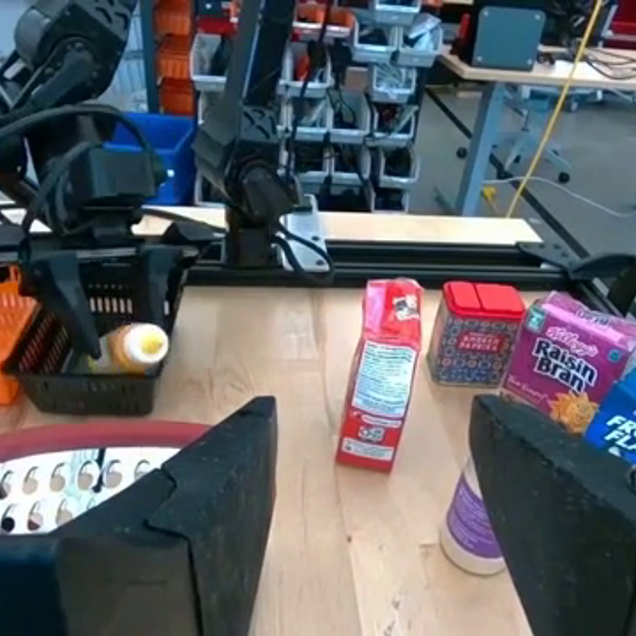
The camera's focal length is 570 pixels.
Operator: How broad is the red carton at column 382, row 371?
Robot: 3.9 cm
